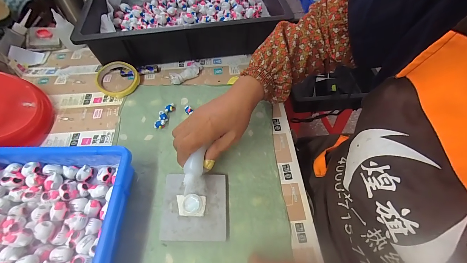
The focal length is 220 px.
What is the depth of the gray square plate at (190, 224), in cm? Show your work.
Edges: (162, 208), (226, 208)
Physical size ≈ 10.0 cm
Size in the image = 226 − 162 = 64 px
Depth = focal length × physical size / size in the image = 220 × 10.0 / 64 = 34.4 cm
